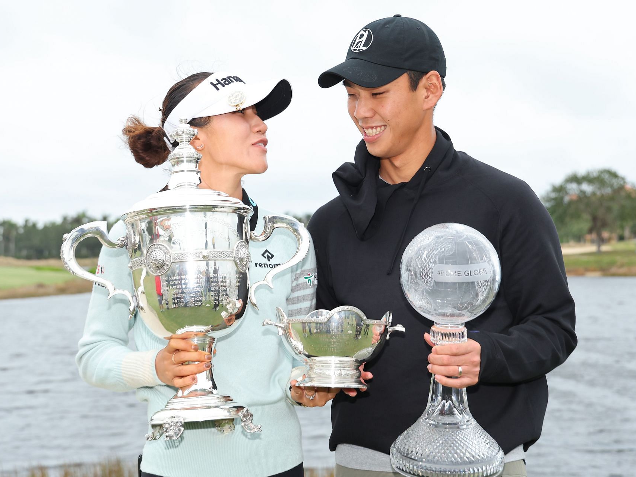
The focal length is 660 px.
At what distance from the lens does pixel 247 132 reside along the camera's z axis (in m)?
2.30

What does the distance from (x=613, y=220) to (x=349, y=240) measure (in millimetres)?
57899

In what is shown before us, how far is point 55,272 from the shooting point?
61.2 metres

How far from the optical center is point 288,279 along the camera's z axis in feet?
7.60

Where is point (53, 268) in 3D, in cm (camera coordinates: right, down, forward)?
(-2458, 278, 6108)

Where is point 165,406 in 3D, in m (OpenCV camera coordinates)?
(-0.43, 0.48, 1.88)

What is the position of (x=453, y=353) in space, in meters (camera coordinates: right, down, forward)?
(0.35, 0.30, 1.71)

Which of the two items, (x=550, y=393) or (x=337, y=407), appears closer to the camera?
(x=337, y=407)

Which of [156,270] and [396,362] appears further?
[396,362]

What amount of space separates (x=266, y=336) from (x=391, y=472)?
2.00 feet

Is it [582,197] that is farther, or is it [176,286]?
[582,197]

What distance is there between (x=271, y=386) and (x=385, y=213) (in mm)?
715

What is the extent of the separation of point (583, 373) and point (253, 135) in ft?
89.1

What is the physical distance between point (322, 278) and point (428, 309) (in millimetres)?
699

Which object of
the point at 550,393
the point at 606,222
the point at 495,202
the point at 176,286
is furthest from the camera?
the point at 606,222

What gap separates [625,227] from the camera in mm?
55526

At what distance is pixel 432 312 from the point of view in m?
1.82

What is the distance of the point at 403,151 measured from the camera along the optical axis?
2370mm

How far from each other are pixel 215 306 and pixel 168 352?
0.60 ft

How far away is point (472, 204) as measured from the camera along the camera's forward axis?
86.1 inches

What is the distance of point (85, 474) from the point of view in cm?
772

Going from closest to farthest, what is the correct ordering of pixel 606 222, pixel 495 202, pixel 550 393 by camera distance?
pixel 495 202 < pixel 550 393 < pixel 606 222

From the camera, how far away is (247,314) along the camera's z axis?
225 centimetres
